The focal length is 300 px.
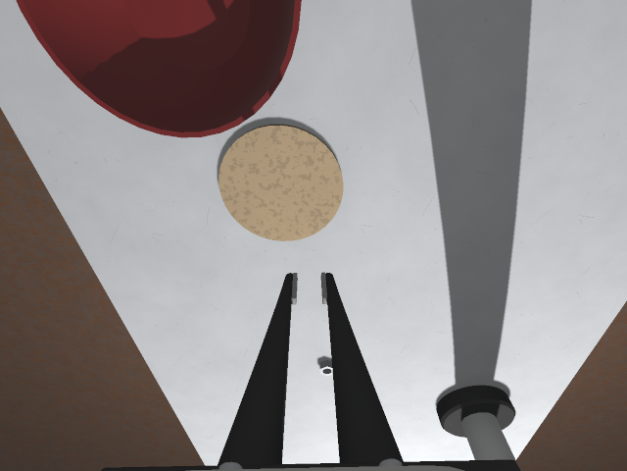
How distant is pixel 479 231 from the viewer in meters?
0.250

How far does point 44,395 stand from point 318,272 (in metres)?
2.143

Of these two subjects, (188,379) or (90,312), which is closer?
(188,379)

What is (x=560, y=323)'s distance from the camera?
0.309 m

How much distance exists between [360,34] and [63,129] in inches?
8.18

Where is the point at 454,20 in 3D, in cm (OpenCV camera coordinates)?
(8.1, -12.4, 17.4)

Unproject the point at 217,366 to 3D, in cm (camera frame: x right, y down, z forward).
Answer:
(-11.2, 15.3, 35.4)

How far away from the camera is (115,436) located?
185.9cm

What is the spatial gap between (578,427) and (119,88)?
2.566 m

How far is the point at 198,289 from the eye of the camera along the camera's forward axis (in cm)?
28.9

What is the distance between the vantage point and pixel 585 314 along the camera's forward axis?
0.302 metres

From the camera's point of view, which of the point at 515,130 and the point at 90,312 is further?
the point at 90,312

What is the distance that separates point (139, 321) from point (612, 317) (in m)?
0.481

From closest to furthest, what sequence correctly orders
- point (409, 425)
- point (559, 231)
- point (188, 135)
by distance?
point (188, 135), point (559, 231), point (409, 425)

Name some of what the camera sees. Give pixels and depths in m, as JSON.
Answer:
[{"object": "nut", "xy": [326, 368], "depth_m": 0.340}, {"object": "coaster", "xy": [280, 183], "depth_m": 0.225}]

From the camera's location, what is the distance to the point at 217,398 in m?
0.391

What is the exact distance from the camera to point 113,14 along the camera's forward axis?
0.546ft

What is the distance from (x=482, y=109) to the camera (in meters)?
0.200
